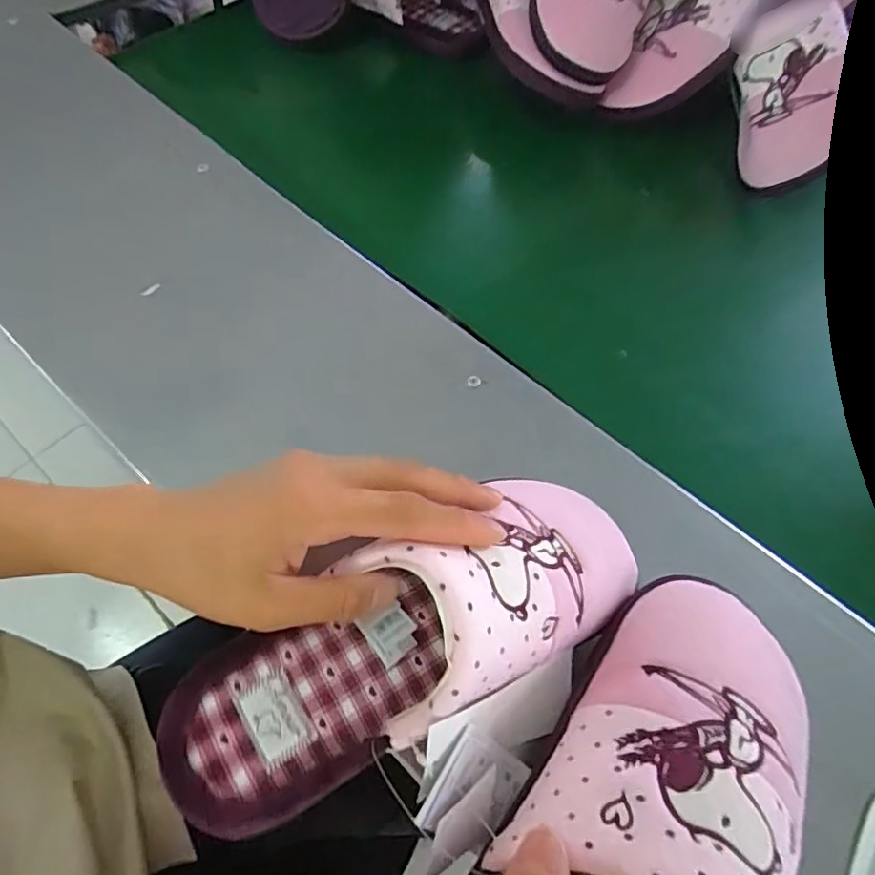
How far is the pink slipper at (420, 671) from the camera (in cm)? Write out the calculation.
Opposite edges: (164, 783), (605, 514)
Actual size across the line of sight: about 24.5 cm
Apparent size = sqrt((605 - 164)^2 + (783 - 514)^2) = 517 px
Focal length: about 540 px
Depth = focal length * actual size / apparent size = 540 * 24.5 / 517 = 25.6 cm
